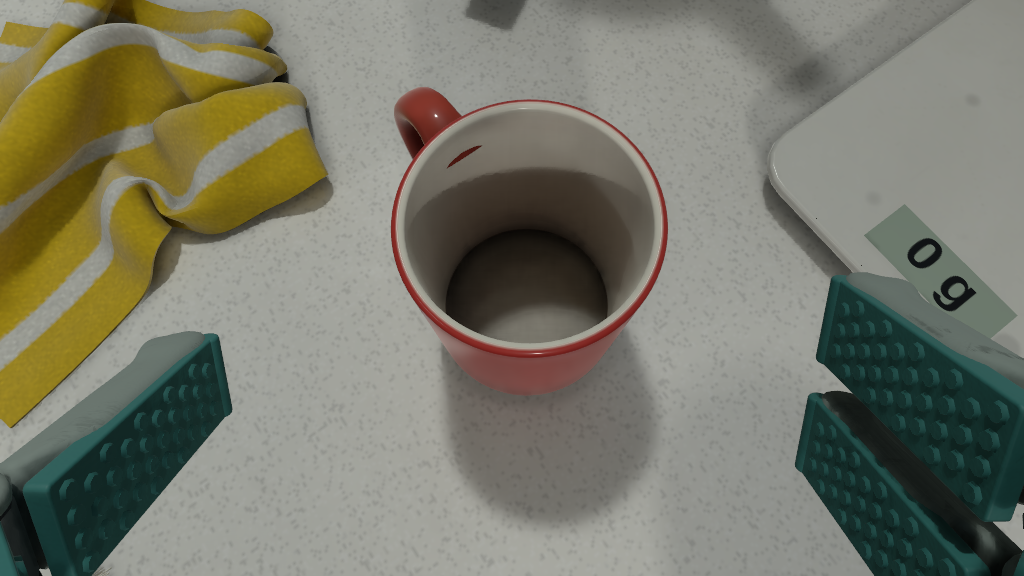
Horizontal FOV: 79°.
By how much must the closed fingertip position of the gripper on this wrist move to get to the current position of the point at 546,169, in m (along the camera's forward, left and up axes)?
(0.093, -0.011, 0.060)

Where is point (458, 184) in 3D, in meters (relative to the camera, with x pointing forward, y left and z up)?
(0.215, 0.018, 0.036)

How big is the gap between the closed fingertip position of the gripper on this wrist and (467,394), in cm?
13.3

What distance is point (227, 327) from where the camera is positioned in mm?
269

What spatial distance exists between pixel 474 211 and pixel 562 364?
3.22 inches

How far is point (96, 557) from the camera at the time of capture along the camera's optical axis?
0.09 m

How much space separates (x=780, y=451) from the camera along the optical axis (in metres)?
0.25

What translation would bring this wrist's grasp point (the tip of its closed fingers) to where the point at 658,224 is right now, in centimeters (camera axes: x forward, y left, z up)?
(4.8, -4.1, 3.6)

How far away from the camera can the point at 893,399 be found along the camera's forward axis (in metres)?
0.10

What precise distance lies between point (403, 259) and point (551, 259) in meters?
0.10

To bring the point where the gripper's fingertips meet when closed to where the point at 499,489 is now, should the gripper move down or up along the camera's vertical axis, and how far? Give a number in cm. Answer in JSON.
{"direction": "down", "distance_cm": 6.2}

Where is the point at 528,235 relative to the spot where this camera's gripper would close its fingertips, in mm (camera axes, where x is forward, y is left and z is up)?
(143, -6, 40)

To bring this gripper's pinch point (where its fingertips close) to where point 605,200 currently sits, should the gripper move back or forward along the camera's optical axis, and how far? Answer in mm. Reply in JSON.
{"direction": "forward", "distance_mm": 89}

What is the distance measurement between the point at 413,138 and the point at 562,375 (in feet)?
0.34

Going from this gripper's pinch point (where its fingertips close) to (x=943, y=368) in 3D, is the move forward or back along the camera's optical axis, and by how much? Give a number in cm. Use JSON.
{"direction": "back", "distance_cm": 4.0}

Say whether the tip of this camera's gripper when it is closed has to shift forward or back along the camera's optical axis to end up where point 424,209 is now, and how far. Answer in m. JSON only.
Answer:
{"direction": "forward", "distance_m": 0.072}

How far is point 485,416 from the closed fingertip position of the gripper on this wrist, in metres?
0.13

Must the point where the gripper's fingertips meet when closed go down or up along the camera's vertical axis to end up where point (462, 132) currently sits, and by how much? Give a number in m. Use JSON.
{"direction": "up", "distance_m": 0.065}

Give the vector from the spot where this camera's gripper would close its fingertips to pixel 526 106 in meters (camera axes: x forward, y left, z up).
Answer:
(0.060, -0.003, 0.073)

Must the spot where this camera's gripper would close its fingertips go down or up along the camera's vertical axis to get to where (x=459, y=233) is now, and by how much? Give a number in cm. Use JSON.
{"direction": "up", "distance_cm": 3.9}
